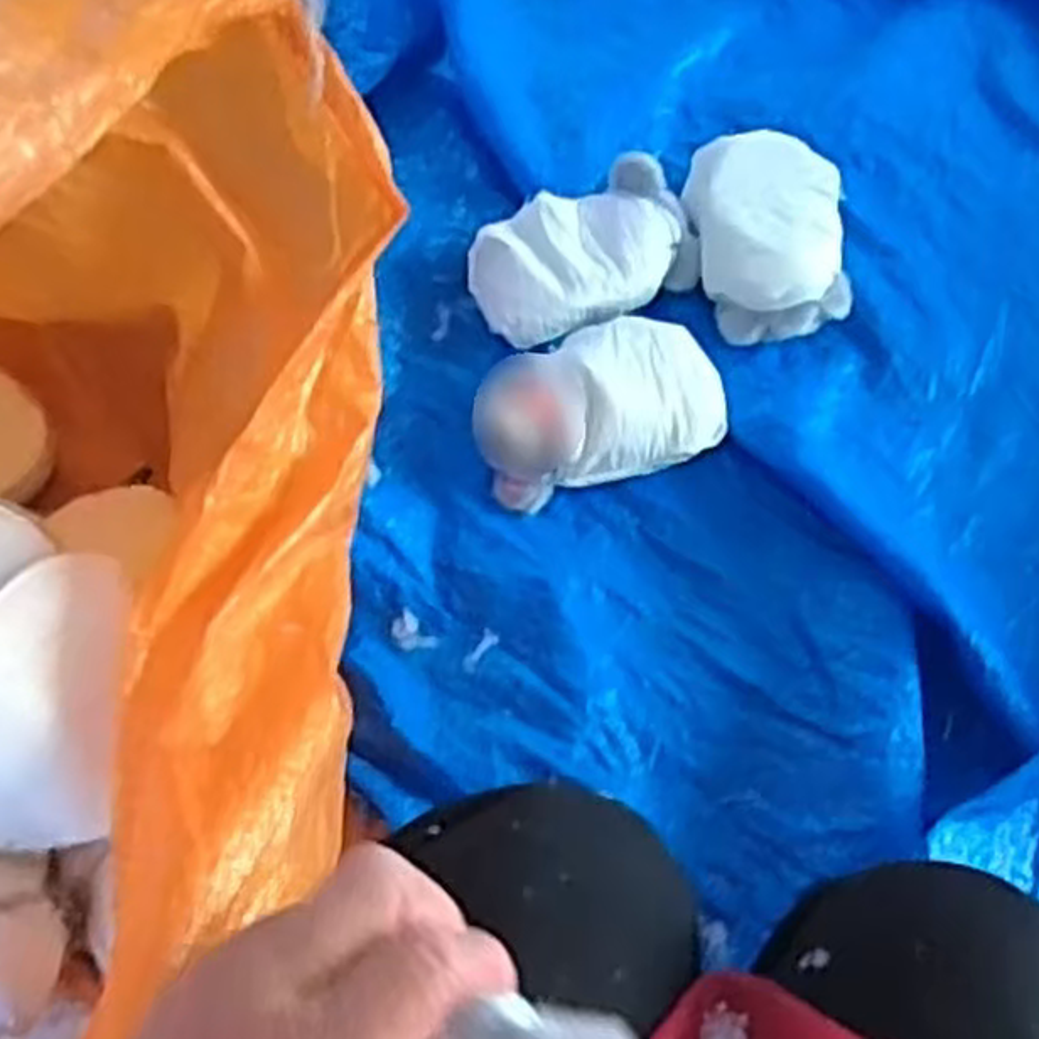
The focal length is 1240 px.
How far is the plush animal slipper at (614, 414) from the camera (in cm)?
93.3
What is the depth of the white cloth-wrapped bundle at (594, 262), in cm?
100.9
